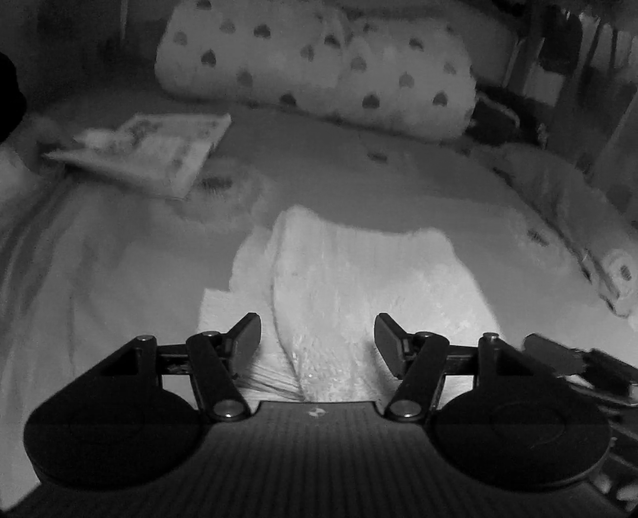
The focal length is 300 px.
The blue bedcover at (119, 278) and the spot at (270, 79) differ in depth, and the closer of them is the blue bedcover at (119, 278).
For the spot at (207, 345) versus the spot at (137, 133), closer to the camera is the spot at (207, 345).
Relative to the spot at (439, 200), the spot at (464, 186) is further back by 90 mm.
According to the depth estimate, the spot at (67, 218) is 297 mm from the camera.
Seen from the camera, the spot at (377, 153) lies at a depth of 640 mm.
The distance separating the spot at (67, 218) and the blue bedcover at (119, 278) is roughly 161 mm.
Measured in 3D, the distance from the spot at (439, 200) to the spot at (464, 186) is 148 mm.
